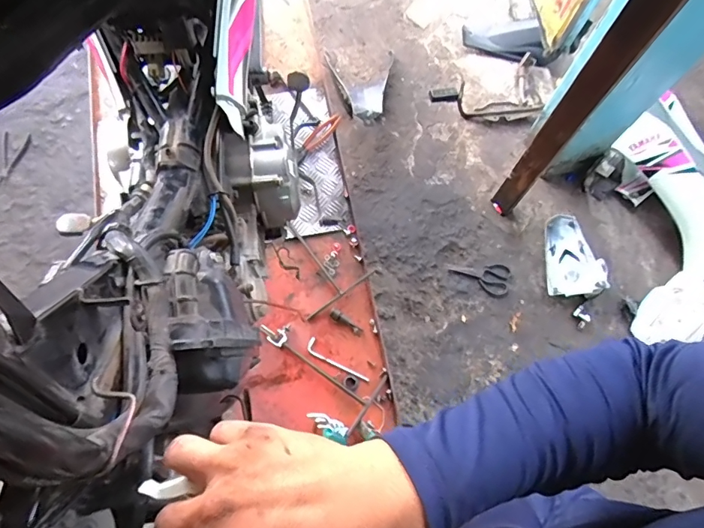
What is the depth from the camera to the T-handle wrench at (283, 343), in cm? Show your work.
Opposite edges: (260, 324), (350, 437)
True span across the view: about 31.4 cm
Apparent span = sqrt((350 - 260)^2 + (437 - 324)^2) = 144 px
Focal length: about 440 px
Distance from the camera = focal length * true span / apparent span = 440 * 31.4 / 144 = 95.9 cm
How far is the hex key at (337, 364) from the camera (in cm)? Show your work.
Opposite edges: (309, 338), (367, 382)
True span across the view: about 16.0 cm
Apparent span = sqrt((367 - 309)^2 + (382 - 338)^2) = 73 px
Distance from the camera = focal length * true span / apparent span = 440 * 16.0 / 73 = 96.4 cm
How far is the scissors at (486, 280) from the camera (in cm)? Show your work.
Opposite edges: (448, 270), (510, 270)
True span across the view: about 20.7 cm
Apparent span = 510 - 448 = 62 px
Distance from the camera = focal length * true span / apparent span = 440 * 20.7 / 62 = 146.9 cm
